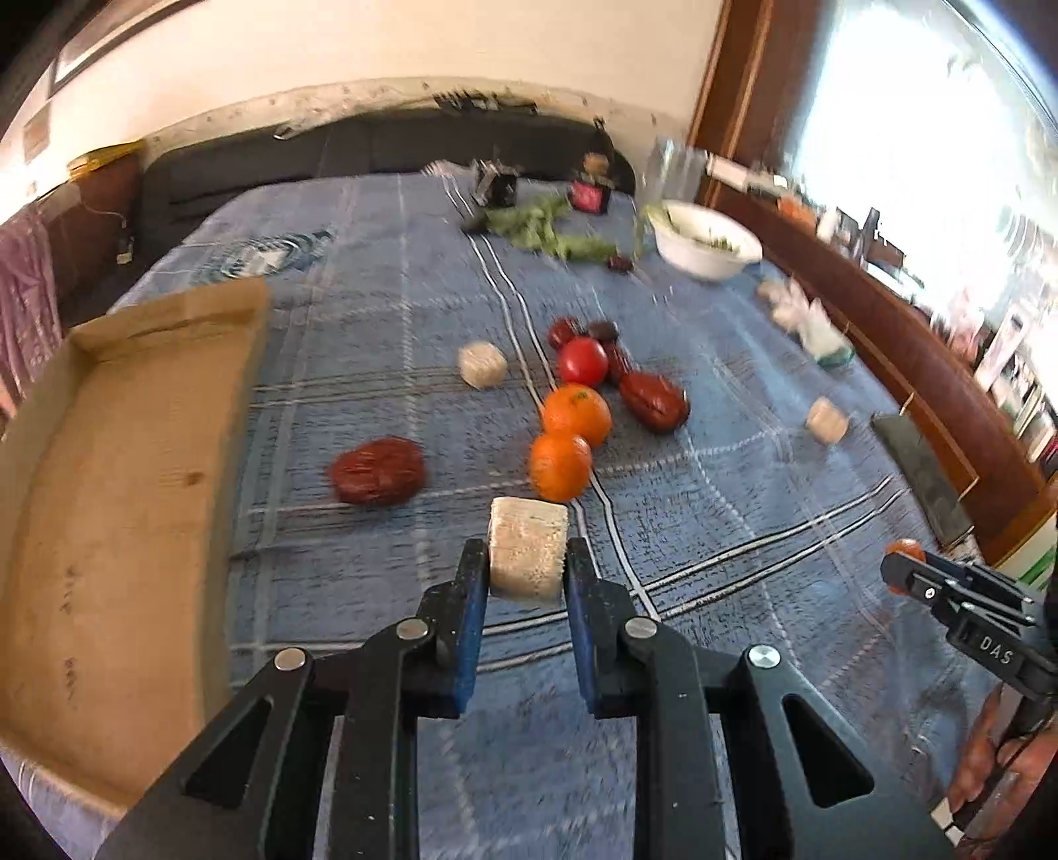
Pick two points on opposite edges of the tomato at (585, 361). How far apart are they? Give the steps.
True span ≈ 3.1 cm
Opposite edges: (557, 361), (609, 361)
Span in the image = 609 − 557 = 52 px
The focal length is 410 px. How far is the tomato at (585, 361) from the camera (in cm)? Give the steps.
Depth = focal length × true span ÷ span in the image = 410 × 3.1 ÷ 52 = 24.4 cm
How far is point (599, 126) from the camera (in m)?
1.072
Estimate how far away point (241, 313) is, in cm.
22.4
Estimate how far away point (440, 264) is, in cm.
33.3
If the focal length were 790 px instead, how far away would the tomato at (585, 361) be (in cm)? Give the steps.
Depth = focal length × true span ÷ span in the image = 790 × 3.1 ÷ 52 = 47.1 cm
